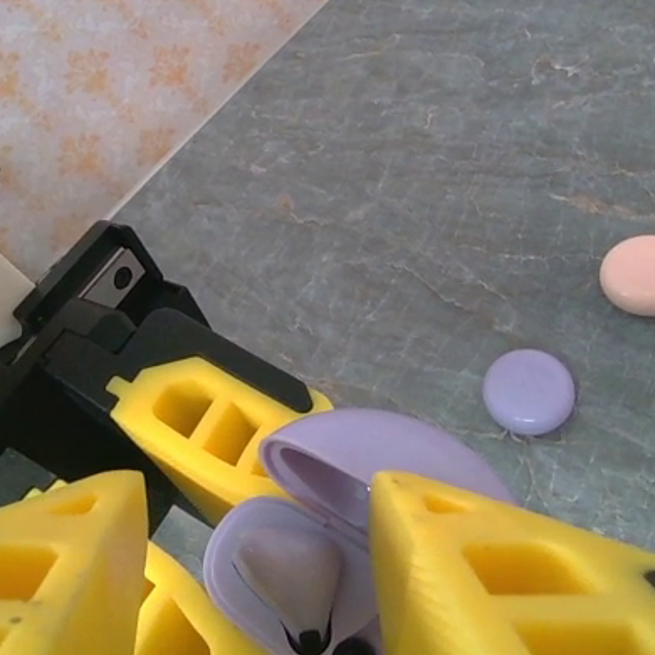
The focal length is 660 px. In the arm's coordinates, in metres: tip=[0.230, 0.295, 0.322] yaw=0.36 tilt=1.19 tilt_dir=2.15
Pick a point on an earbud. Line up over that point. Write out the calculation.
Earbud: at (293, 570)
Going straight down, the gripper lands at: (308, 529)
Gap right in the image: about -0.003 m
Gap up in the image: about -0.005 m
Image right, in the arm's axes = (cos(yaw), sin(yaw)) = (cos(0.36), sin(0.36)) = (0.936, 0.352)
Image up, in the arm's axes = (-sin(yaw), cos(yaw)) = (-0.352, 0.936)
Move = gap right * image right + gap up * image up = -0.003 * (0.936, 0.352) + (-0.005) * (-0.352, 0.936) = (-0.001, -0.006) m
New position = tip + move = (0.230, 0.295) + (-0.001, -0.006) = (0.229, 0.289) m
Length of the move = sqrt((-0.001)^2 + (-0.006)^2) = 0.006 m
Already lined up (within 0.02 m)? 0.006 < 0.02, so yes
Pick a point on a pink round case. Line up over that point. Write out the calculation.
Pink round case: at (650, 274)
Going straight down, the gripper lands at: (308, 529)
Gap right in the image: about 0.096 m
Gap up in the image: about 0.188 m
Image right, in the arm's axes = (cos(yaw), sin(yaw)) = (cos(0.36), sin(0.36)) = (0.936, 0.352)
Image up, in the arm's axes = (-sin(yaw), cos(yaw)) = (-0.352, 0.936)
Move = gap right * image right + gap up * image up = 0.096 * (0.936, 0.352) + 0.188 * (-0.352, 0.936) = (0.024, 0.210) m
New position = tip + move = (0.230, 0.295) + (0.024, 0.210) = (0.254, 0.505) m
Length of the move = sqrt(0.024^2 + 0.210^2) = 0.211 m
Already lined up (within 0.02 m)? 0.211 >= 0.02, so no
